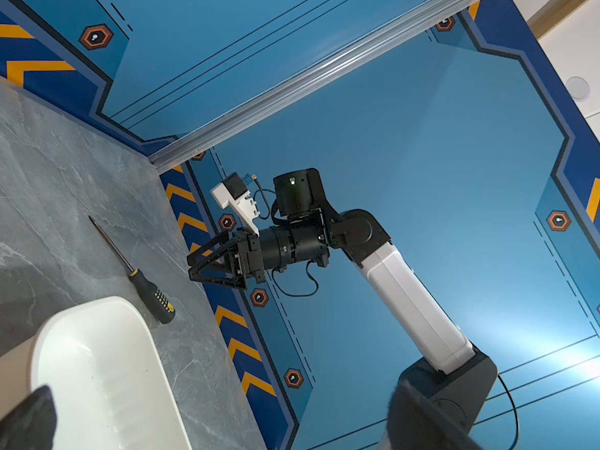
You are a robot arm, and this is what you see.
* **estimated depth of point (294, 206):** 53 cm
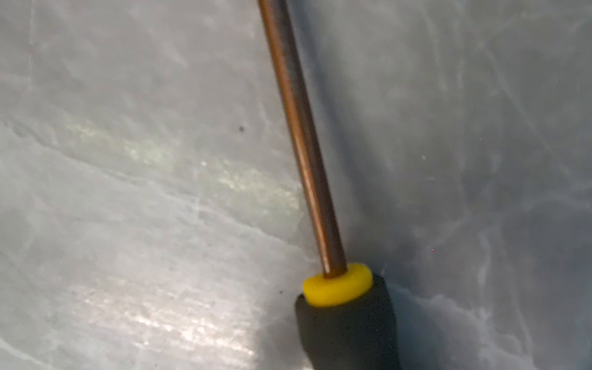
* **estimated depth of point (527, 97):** 8 cm
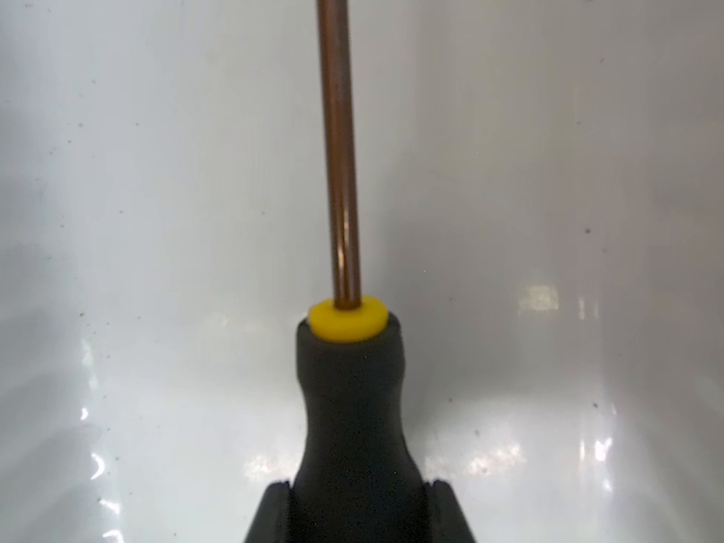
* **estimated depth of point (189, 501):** 14 cm
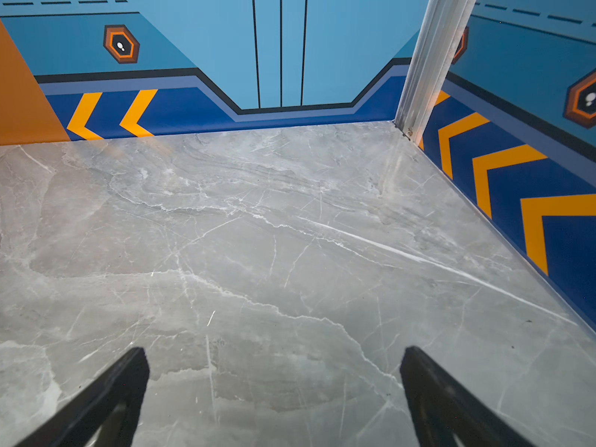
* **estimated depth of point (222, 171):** 32 cm
